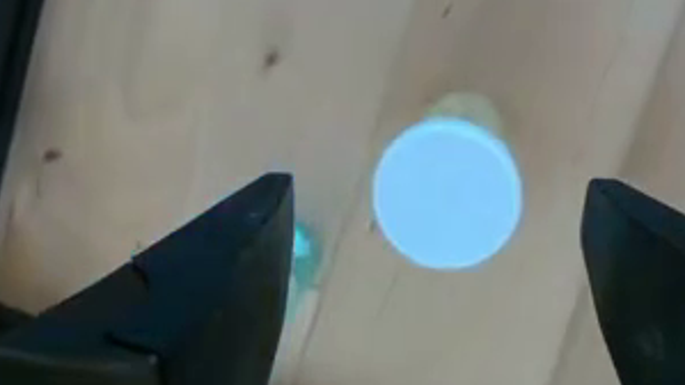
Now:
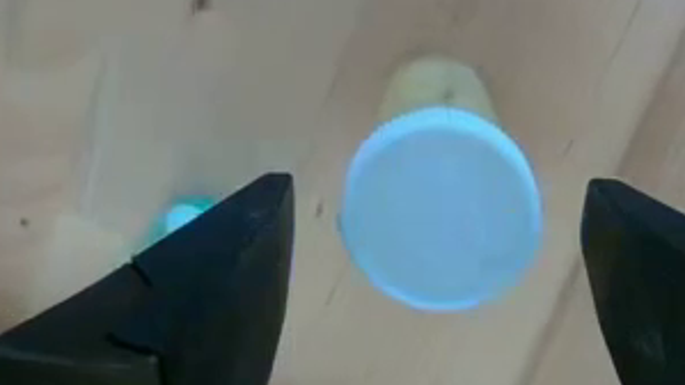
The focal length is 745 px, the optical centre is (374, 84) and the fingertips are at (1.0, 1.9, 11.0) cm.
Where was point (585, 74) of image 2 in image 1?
[583, 97]
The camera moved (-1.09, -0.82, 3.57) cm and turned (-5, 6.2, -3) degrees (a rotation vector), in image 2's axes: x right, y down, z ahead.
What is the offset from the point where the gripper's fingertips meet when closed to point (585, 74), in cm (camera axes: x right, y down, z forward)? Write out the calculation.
In image 1: (583, 97)
Lens distortion: small
With the camera's turn undone = (583, 97) rotated by (5, -6.2, 3) degrees = (499, 41)
Shift in x = 499 - 585 = -86 px
Pixels from centre = 499 - 374 = 125 px
Depth = (focal length · move right - pixels from centre · move ahead) / shift = (745 · (-1.09) - 125 · 3.57) / (-86) = (-812.05 - 446.25) / (-86) = -1258.3 / (-86) = 14.6 cm
Right of the camera = (x - centre x) · depth / focal length = (585 - 374) · 14.6 / 745 = 4.1 cm
Down from the camera = (y - centre y) · depth / focal length = (74 - 84) · 14.6 / 745 = -0.2 cm
Offset = (right, down, depth) - fingertips = (4.1, -0.2, 14.6) - (1.0, 1.9, 11.0) = (3.1, -2.1, 3.6) cm
Between the fingers? no
